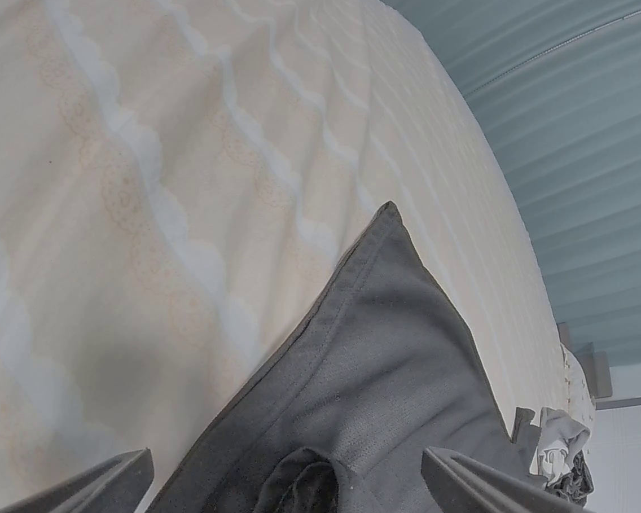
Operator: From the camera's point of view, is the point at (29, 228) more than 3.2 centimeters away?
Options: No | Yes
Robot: Yes
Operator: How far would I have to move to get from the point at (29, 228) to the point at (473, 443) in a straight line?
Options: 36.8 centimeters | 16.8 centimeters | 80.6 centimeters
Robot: 36.8 centimeters
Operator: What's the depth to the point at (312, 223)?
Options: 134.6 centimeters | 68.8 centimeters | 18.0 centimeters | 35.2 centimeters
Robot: 18.0 centimeters
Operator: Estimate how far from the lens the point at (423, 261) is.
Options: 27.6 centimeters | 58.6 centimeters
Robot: 27.6 centimeters
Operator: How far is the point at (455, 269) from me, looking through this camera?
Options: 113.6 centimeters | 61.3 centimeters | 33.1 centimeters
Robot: 33.1 centimeters
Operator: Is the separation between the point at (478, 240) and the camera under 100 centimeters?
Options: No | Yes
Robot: Yes
